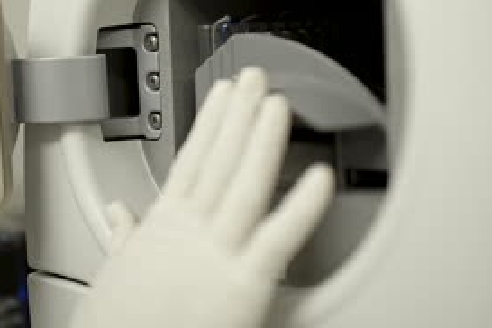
Query: Width across the metal latch at (98, 85), please.
Result: Probably around 64 mm.
Query: Depth estimate for the circular door opening at (287, 0), please.
Result: It's roughly 686 mm from the lens.
